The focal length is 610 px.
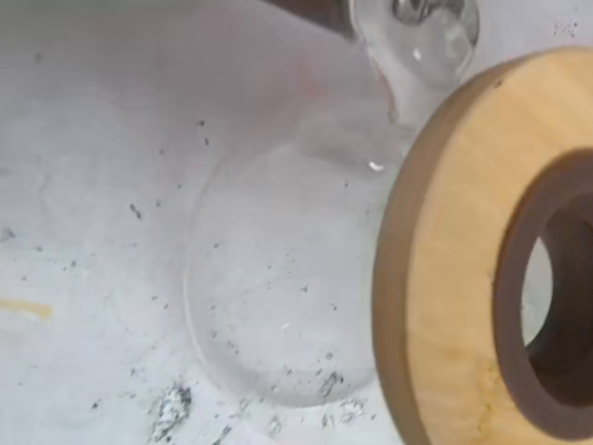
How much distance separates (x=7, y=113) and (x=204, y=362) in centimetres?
8.5

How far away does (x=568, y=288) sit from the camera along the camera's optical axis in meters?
0.146

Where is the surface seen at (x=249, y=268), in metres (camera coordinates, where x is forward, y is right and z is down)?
(0.224, -0.015, 0.016)

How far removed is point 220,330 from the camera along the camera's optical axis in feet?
0.721

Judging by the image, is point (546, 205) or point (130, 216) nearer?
point (546, 205)

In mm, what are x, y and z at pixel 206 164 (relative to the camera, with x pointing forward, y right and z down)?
(219, -27, -16)

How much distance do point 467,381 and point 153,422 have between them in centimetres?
13.0

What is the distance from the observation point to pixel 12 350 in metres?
0.196

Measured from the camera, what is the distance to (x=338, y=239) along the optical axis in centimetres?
23.8

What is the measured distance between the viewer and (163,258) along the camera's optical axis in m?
0.213

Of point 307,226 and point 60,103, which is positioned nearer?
point 60,103

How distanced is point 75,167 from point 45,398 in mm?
64

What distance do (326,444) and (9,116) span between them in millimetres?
140

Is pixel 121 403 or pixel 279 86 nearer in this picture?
pixel 121 403

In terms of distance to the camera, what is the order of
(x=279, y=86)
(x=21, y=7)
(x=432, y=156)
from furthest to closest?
(x=279, y=86)
(x=21, y=7)
(x=432, y=156)

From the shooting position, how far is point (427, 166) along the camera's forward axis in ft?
0.358

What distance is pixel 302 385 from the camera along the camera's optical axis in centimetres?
23.1

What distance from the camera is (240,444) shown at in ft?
0.725

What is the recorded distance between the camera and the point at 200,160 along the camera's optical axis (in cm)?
21.9

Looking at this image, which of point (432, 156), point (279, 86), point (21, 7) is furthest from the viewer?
point (279, 86)

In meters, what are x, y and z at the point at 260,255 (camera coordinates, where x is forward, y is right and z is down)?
(0.226, -0.011, 0.012)

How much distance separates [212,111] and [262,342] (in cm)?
7.4
